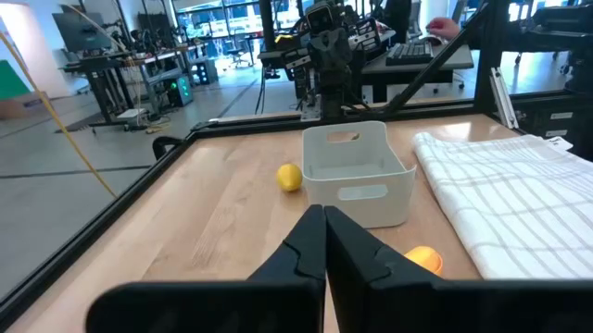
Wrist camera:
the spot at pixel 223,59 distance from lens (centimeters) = 509.5
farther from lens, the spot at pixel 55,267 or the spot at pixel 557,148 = spot at pixel 557,148
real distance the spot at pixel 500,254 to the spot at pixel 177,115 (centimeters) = 457.9
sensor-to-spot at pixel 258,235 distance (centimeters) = 40.4
